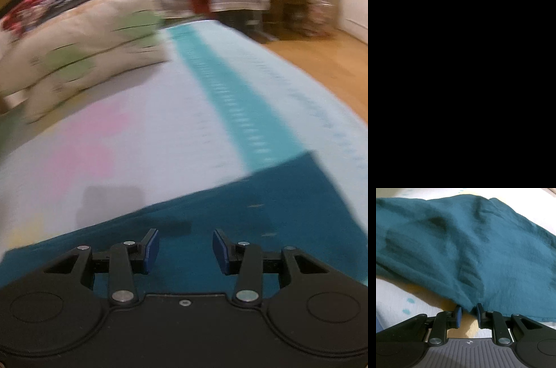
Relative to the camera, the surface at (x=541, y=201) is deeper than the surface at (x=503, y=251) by 14 cm.
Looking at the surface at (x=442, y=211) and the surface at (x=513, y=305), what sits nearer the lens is the surface at (x=513, y=305).
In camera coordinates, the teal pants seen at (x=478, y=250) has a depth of 16 cm.
